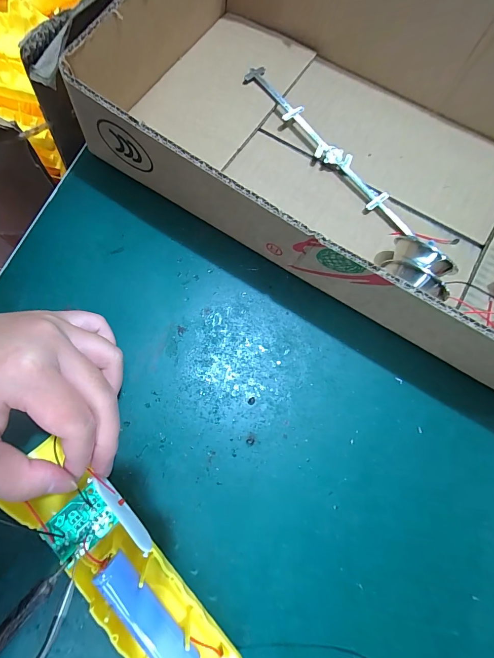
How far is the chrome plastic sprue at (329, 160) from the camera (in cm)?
26.0
